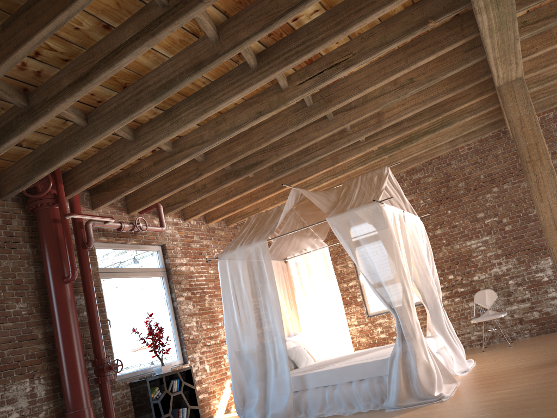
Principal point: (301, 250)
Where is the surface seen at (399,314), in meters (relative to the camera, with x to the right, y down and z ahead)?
(1.02, 0.67, 5.03)

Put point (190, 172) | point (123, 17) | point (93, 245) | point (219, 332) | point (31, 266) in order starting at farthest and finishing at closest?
point (219, 332) → point (190, 172) → point (93, 245) → point (31, 266) → point (123, 17)

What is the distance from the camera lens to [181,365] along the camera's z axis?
683cm

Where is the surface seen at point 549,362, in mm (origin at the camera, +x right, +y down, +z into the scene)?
(2721, 1228, 5281)

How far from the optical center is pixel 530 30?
4997 mm

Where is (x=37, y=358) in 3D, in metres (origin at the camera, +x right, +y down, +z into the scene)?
(-2.77, 1.13, 5.03)

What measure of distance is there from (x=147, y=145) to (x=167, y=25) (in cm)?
184

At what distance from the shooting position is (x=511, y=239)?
7.77m

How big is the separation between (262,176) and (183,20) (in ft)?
12.5

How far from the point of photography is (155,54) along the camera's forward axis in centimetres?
404

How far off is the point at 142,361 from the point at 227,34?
433 centimetres

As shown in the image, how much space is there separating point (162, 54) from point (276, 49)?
1003 mm

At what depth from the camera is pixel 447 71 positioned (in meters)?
5.37

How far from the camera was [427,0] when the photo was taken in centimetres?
431

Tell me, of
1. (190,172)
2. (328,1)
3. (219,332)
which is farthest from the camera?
(219,332)

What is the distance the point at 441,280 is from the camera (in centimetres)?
824

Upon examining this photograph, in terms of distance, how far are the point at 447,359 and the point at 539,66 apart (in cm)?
385

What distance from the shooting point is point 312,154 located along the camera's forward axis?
676 centimetres

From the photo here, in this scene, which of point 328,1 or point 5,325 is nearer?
point 328,1

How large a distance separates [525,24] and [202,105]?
345cm

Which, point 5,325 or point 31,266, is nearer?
point 5,325

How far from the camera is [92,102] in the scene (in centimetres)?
443
